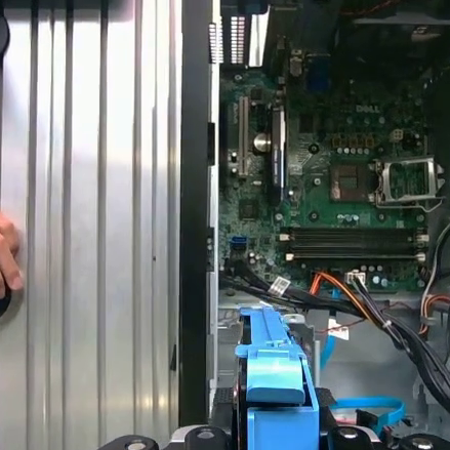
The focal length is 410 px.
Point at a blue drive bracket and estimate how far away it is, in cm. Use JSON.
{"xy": [281, 397], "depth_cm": 12.1}
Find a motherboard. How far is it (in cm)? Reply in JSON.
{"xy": [331, 174], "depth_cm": 44.4}
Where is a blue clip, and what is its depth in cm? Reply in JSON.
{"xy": [274, 369], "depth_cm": 12.9}
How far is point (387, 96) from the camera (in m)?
0.450
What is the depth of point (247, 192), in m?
0.443
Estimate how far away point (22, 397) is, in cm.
44.8
